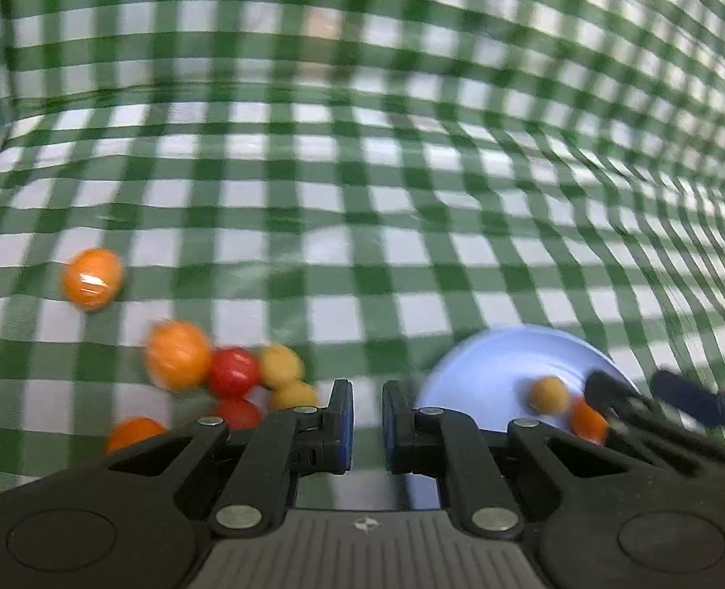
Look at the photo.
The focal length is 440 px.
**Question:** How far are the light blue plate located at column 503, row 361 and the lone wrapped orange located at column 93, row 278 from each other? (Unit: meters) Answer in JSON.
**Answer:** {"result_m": 0.261}

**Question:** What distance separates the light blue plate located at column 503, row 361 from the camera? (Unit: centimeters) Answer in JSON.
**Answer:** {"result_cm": 27.2}

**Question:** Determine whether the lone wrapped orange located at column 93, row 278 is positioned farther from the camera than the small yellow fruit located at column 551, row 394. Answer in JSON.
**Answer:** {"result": false}

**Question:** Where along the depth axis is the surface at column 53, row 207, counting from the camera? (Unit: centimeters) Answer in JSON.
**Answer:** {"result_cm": 26.4}

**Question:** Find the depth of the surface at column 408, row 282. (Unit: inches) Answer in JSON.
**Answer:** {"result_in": 11.9}

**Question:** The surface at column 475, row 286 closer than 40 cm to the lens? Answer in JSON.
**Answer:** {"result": true}

